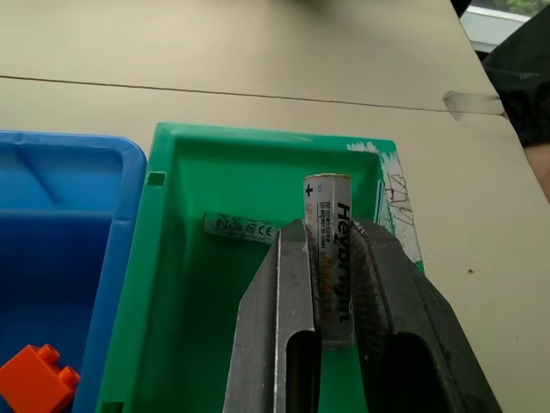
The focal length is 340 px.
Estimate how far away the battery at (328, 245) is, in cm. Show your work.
Real size ~ 4.7 cm
Edges: (327, 174), (331, 347)
Size in pixels = sqrt((331 - 327)**2 + (347 - 174)**2) = 173 px
Distance from the camera = focal length * real size / size in pixels = 340 * 4.7 / 173 = 9.2 cm
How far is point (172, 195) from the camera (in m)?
0.16
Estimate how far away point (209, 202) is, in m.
0.20
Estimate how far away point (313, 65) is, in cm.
32.6
